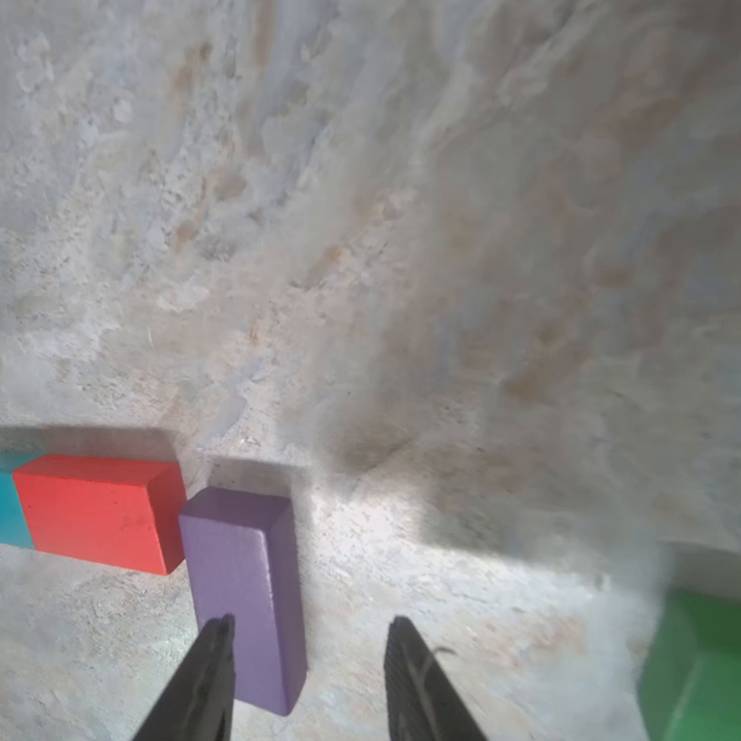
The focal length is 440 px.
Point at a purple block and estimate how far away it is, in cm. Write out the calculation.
Pixel: (234, 556)
Endpoints: (194, 606), (301, 595)
Size in the image = sqrt((301 - 194)^2 + (606 - 595)^2) = 108 px
Real size: about 3.2 cm
Depth = focal length * real size / size in the image = 440 * 3.2 / 108 = 13.0 cm
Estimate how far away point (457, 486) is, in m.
0.107
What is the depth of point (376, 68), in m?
0.090
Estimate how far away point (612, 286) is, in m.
0.084
